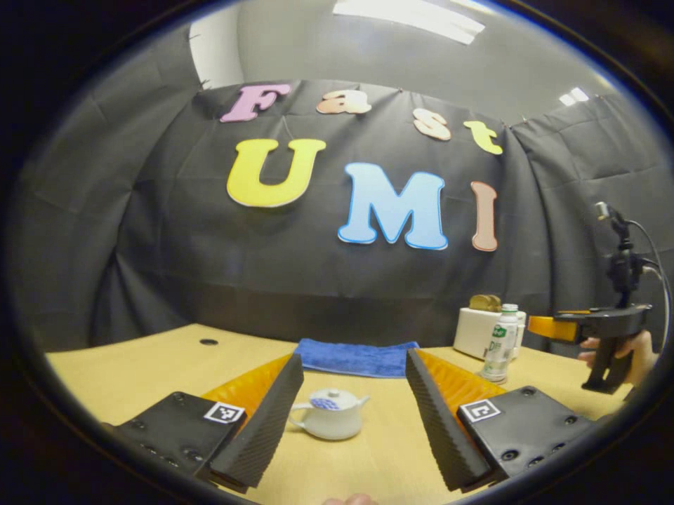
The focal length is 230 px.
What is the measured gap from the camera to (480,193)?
78.4 cm

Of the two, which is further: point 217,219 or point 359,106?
point 359,106

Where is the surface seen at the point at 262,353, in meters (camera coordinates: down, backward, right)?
(0.324, -0.552, -0.214)

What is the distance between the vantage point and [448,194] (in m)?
0.78

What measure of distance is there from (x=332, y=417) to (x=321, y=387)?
7.72 inches

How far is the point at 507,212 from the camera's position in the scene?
2.520 ft

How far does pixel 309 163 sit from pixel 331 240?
351 millimetres

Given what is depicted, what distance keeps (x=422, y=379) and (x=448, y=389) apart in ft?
0.06

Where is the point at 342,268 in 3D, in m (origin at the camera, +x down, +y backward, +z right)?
(0.057, -0.707, 0.019)

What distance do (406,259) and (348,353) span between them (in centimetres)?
38.7

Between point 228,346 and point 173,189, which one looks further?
point 173,189

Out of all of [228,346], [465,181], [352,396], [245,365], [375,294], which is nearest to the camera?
[352,396]

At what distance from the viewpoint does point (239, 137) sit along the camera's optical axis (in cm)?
78.9

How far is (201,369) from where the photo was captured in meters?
0.37

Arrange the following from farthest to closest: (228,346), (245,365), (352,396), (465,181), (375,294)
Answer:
(465,181) → (375,294) → (228,346) → (245,365) → (352,396)

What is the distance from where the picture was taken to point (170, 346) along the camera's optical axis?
44.0 centimetres

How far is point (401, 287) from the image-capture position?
27.69 inches

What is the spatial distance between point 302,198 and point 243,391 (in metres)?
0.73

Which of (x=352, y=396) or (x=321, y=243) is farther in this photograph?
(x=321, y=243)

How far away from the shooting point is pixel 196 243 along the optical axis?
0.70m

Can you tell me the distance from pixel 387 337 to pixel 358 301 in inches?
6.80

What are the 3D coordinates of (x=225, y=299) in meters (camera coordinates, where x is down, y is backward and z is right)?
(0.180, -0.691, -0.386)

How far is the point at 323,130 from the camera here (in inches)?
32.05
